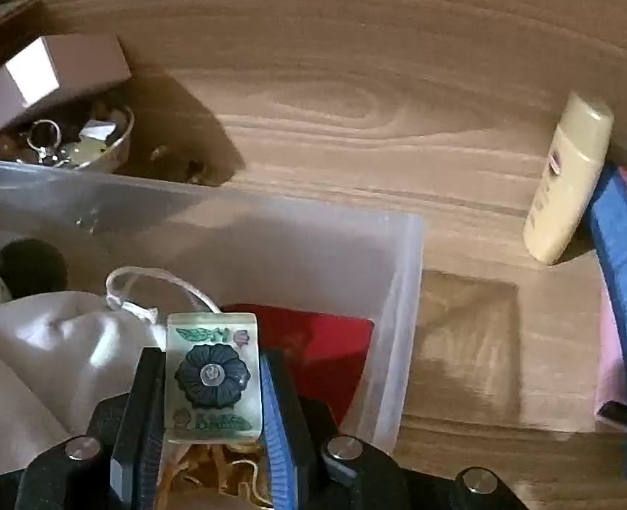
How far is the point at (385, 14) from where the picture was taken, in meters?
about 0.225 m

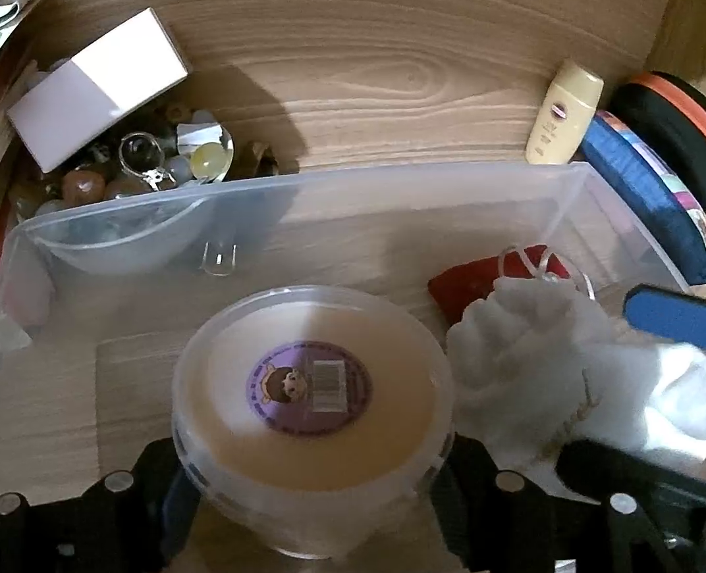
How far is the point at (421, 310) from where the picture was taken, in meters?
about 0.198 m

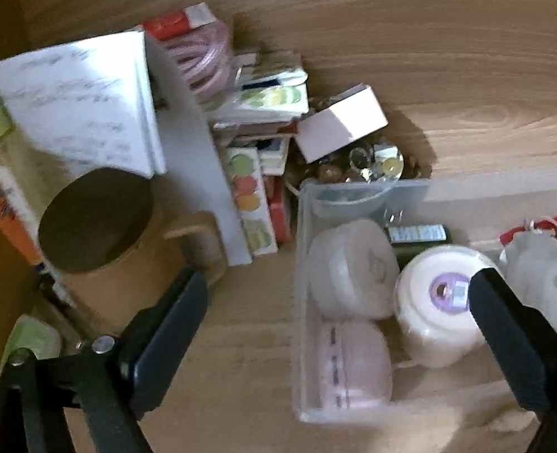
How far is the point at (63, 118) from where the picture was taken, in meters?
about 0.162 m

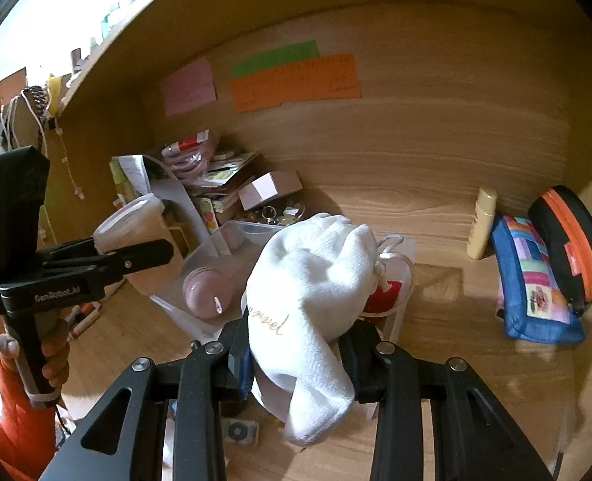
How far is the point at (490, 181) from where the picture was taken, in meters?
about 0.255 m

